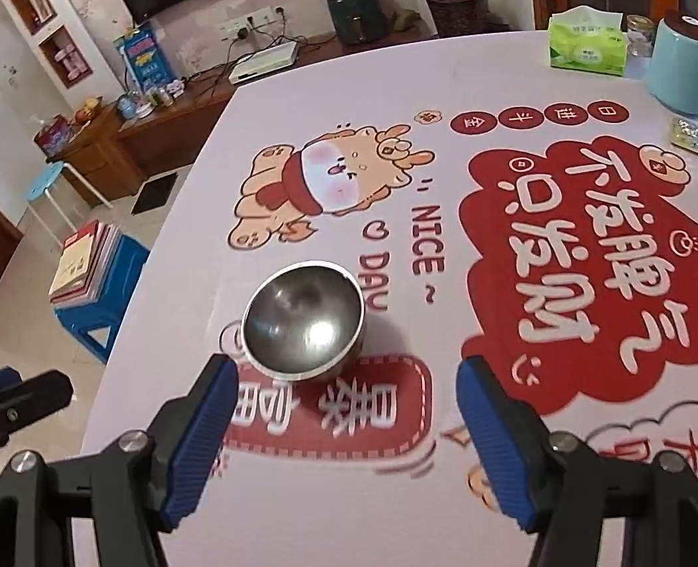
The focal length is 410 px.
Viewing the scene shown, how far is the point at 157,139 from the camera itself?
197.7 cm

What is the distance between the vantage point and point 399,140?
52.5 centimetres

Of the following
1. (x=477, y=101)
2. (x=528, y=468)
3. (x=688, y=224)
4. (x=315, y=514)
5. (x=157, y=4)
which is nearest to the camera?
(x=528, y=468)

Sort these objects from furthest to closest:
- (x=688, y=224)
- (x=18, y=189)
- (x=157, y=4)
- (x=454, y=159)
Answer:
(x=18, y=189) > (x=157, y=4) > (x=454, y=159) > (x=688, y=224)

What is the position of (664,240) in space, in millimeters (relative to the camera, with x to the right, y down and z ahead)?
(329, -39, 326)

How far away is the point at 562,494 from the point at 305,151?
0.569 metres

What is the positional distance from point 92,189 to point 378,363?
237.1 centimetres

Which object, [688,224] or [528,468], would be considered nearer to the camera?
[528,468]

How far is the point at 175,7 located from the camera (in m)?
1.664

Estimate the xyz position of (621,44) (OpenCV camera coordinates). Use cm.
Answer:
(42.7, -36.2, 43.8)

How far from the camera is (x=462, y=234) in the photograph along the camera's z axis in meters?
0.409

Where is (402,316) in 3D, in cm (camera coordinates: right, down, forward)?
(5.0, 3.1, 37.8)

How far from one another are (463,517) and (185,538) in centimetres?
25.0

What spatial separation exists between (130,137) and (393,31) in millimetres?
1549

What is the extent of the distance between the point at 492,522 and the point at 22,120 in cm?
401.3

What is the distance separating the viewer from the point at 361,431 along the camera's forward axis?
32.8cm

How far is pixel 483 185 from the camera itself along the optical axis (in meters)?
0.437

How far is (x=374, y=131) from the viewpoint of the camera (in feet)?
1.808

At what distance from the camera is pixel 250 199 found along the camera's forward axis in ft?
1.785

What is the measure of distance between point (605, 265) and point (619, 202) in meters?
0.092

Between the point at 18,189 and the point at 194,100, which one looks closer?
the point at 194,100

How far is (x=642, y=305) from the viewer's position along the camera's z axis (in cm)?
30.3
